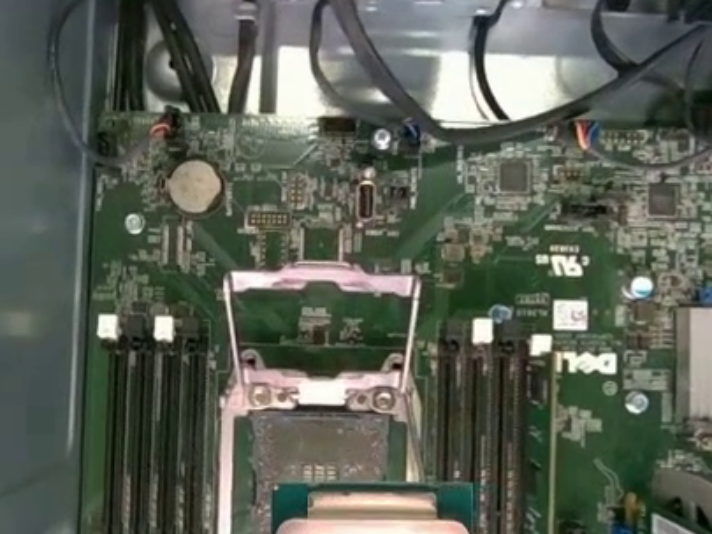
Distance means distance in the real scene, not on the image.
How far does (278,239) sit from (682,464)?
17.7 cm

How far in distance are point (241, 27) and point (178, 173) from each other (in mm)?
71

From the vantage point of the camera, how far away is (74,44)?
250mm

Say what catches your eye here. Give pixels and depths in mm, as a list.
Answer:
- open socket [313, 464]: 258 mm

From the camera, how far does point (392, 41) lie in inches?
11.53

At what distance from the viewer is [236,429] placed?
259 mm

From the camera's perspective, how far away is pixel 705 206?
0.276 metres

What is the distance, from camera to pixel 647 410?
10.52 inches

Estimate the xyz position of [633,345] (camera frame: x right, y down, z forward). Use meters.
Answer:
(0.106, 0.030, 0.269)

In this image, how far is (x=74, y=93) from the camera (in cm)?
25.2

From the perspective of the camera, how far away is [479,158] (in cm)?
27.5

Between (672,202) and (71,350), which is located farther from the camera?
(672,202)

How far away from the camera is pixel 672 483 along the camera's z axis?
23.2cm

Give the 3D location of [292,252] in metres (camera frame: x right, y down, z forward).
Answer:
(-0.024, -0.006, 0.269)

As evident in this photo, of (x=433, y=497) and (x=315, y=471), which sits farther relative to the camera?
(x=315, y=471)

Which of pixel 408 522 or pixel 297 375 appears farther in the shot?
pixel 297 375

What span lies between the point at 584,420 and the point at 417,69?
15.5 centimetres

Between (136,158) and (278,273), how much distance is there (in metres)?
0.095
